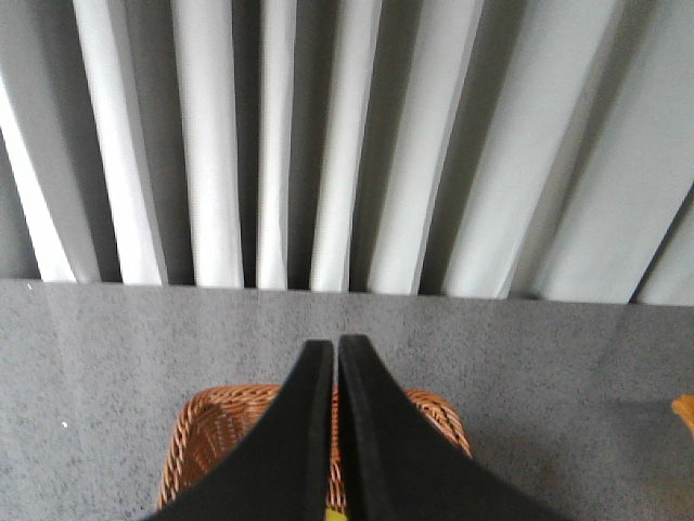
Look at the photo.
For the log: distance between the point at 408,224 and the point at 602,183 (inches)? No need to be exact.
9 in

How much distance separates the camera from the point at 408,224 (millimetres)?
646 mm

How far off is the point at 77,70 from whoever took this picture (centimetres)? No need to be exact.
57 cm

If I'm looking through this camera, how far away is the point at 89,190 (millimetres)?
631 mm

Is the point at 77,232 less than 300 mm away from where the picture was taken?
No

